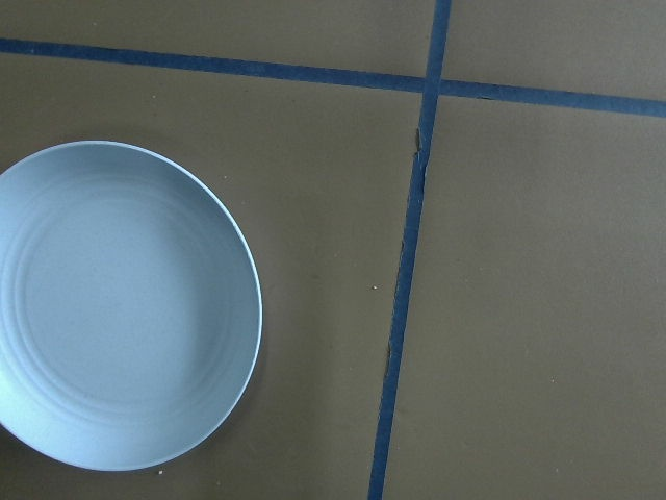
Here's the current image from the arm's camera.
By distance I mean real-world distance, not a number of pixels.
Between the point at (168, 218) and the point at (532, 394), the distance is 27.9 centimetres.
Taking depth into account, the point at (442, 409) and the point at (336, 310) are 10.1 centimetres apart.
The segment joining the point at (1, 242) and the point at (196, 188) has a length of 14.5 centimetres.
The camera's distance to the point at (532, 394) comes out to 33.1 centimetres.
